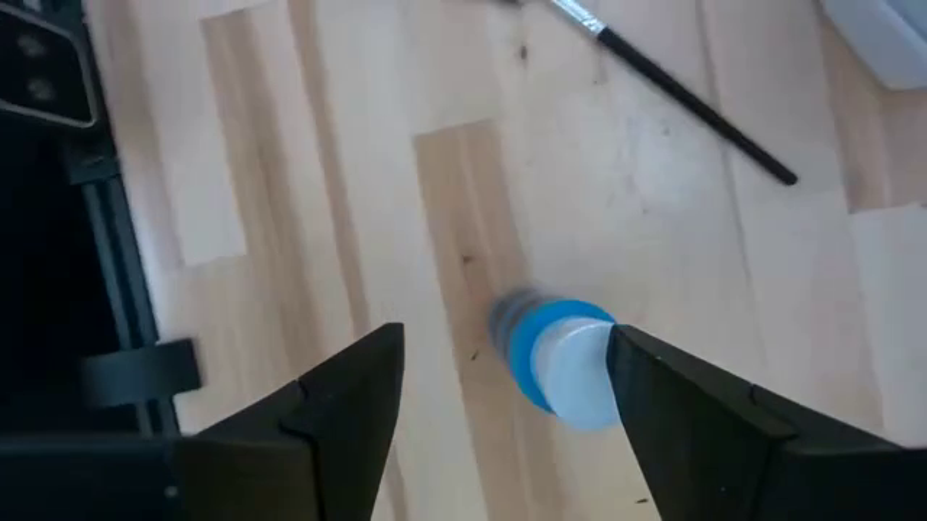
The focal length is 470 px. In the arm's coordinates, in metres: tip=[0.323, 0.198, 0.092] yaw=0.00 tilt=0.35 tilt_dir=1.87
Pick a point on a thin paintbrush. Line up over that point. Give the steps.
Thin paintbrush: pixel (606, 36)
Spot straight below the gripper: (511, 297)
Gap right in the image: about 0.040 m
Gap up in the image: about 0.113 m
Image right, in the arm's axes = (cos(yaw), sin(yaw)) = (cos(0.00), sin(0.00)) = (1.000, 0.000)
Image up, in the arm's axes = (-sin(yaw), cos(yaw)) = (0.000, 1.000)
Move = gap right * image right + gap up * image up = 0.040 * (1.000, 0.000) + 0.113 * (0.000, 1.000) = (0.040, 0.113) m
Target = tip + move = (0.323, 0.198) + (0.040, 0.113) = (0.363, 0.311) m
Distance to move = sqrt(0.040^2 + 0.113^2) = 0.120 m
Lined up to begin with (within 0.02 m)? 0.120 >= 0.02, so no
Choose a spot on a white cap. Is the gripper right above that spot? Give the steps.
White cap: pixel (571, 346)
Spot straight below the gripper: (511, 297)
Gap right in the image: about 0.015 m
Gap up in the image: about -0.002 m
Image right, in the arm's axes = (cos(yaw), sin(yaw)) = (cos(0.00), sin(0.00)) = (1.000, 0.000)
Image up, in the arm's axes = (-sin(yaw), cos(yaw)) = (0.000, 1.000)
Move = gap right * image right + gap up * image up = 0.015 * (1.000, 0.000) + (-0.002) * (0.000, 1.000) = (0.015, -0.002) m
Target = tip + move = (0.323, 0.198) + (0.015, -0.002) = (0.338, 0.196) m
Distance to move = sqrt(0.015^2 + (-0.002)^2) = 0.015 m
Lined up (within 0.02 m)? 0.015 < 0.02, so yes
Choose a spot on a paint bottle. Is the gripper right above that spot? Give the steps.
Paint bottle: pixel (548, 330)
Spot straight below the gripper: (511, 297)
Gap right in the image: about 0.010 m
Gap up in the image: about -0.001 m
Image right, in the arm's axes = (cos(yaw), sin(yaw)) = (cos(0.00), sin(0.00)) = (1.000, 0.000)
Image up, in the arm's axes = (-sin(yaw), cos(yaw)) = (0.000, 1.000)
Move = gap right * image right + gap up * image up = 0.010 * (1.000, 0.000) + (-0.001) * (0.000, 1.000) = (0.010, -0.001) m
Target = tip + move = (0.323, 0.198) + (0.010, -0.001) = (0.333, 0.197) m
Distance to move = sqrt(0.010^2 + (-0.001)^2) = 0.010 m
Lined up (within 0.02 m)? 0.010 < 0.02, so yes
